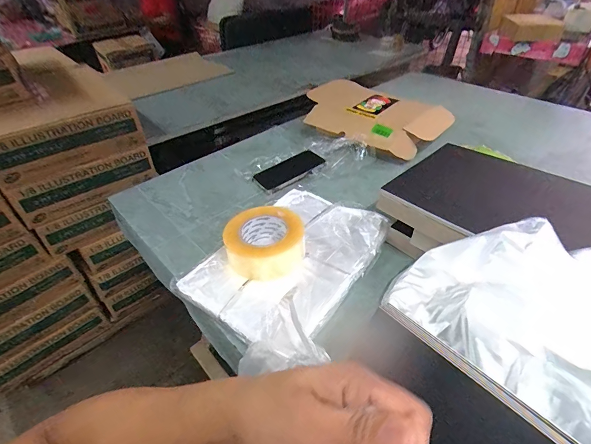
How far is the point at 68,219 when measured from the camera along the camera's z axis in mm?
1177

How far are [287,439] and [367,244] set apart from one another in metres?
0.449

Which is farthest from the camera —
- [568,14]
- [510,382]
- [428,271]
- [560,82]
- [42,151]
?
[568,14]

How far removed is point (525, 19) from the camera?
1793 millimetres

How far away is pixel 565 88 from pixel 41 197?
7.604ft

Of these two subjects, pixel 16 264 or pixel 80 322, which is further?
pixel 80 322

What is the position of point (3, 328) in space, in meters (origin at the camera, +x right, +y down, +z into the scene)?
(-1.025, 0.374, 1.189)

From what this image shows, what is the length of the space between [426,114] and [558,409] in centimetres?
70.5

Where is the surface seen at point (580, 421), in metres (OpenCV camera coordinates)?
(0.283, 0.198, 0.337)

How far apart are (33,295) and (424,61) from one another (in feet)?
8.836

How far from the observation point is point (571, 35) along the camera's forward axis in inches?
66.48

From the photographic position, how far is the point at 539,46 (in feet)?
5.819

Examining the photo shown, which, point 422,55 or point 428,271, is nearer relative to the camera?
point 428,271

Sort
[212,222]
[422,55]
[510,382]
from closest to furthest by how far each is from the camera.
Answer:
[510,382] → [212,222] → [422,55]

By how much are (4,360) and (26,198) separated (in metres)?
0.631

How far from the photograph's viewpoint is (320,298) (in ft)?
1.665

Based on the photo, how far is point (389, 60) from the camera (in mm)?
1983

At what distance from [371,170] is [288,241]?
0.336 m

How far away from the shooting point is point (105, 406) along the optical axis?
272mm

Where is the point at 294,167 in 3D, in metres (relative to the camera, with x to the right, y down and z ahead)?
(-0.003, -0.133, 0.821)

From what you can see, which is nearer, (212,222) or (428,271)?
(428,271)

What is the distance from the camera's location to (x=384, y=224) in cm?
61.9

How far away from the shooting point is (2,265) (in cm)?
111.4
